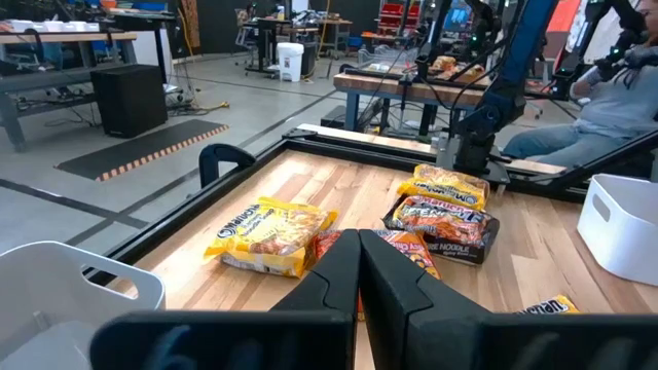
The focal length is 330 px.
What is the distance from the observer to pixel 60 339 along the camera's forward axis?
0.897 feet

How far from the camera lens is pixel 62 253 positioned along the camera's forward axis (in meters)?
0.26

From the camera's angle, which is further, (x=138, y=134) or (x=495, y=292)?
(x=138, y=134)

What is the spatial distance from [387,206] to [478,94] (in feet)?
3.97

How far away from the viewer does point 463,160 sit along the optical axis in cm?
60.8

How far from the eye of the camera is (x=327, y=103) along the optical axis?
465.1 centimetres

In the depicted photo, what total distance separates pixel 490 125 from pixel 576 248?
0.23m

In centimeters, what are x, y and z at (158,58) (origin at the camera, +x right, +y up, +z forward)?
(-202.2, 152.2, 387.4)

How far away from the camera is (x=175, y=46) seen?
507.6cm

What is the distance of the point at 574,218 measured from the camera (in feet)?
1.71

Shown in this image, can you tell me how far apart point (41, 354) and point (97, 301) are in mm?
56

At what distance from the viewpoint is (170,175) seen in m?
2.49

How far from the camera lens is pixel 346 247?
0.294 ft

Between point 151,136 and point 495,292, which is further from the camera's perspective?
point 151,136

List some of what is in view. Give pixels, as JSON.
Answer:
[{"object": "seated person", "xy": [617, 93]}]

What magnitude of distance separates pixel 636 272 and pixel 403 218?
27.5 cm

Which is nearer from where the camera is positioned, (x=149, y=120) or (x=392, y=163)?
(x=392, y=163)

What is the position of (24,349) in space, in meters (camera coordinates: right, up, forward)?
(-0.244, -0.129, 0.263)
